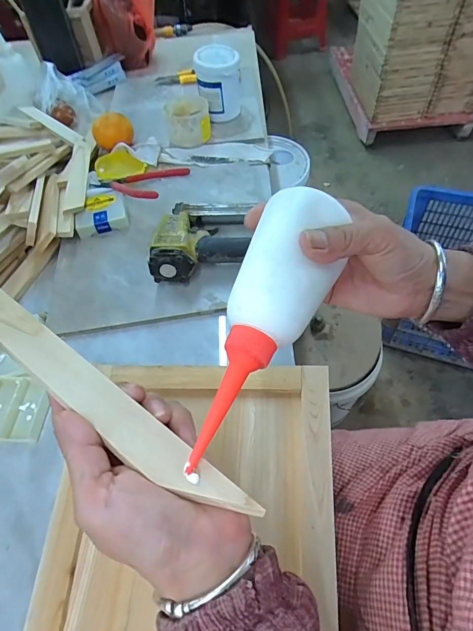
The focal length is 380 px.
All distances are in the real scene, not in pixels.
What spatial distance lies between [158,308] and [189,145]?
349mm

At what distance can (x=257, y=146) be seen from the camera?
2.190 ft

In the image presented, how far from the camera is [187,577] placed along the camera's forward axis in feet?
0.569

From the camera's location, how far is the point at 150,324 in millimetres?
465

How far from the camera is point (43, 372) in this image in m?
0.225

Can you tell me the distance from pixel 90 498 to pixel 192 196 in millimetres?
498

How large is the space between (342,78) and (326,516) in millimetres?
2214

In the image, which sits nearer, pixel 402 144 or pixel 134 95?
pixel 134 95

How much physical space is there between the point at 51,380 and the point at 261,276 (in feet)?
0.448

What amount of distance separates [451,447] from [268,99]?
1.897 metres

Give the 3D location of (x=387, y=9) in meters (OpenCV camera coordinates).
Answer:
(0.546, -1.110, 1.376)

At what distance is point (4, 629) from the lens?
0.308 metres

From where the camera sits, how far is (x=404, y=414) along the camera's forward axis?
3.530 ft

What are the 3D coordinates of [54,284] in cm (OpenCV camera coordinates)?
(-24.5, -4.2, 51.1)

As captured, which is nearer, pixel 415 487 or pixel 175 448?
pixel 175 448

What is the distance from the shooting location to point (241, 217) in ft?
1.735

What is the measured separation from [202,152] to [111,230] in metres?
0.227

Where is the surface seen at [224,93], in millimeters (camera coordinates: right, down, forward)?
(-22, -393, 671)

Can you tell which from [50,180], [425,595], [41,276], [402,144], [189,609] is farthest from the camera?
[402,144]

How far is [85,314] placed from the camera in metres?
0.472

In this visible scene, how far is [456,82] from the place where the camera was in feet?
5.127

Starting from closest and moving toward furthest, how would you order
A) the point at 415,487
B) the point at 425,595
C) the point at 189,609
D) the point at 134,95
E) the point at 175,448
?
the point at 189,609, the point at 175,448, the point at 425,595, the point at 415,487, the point at 134,95

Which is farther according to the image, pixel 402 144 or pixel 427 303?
pixel 402 144
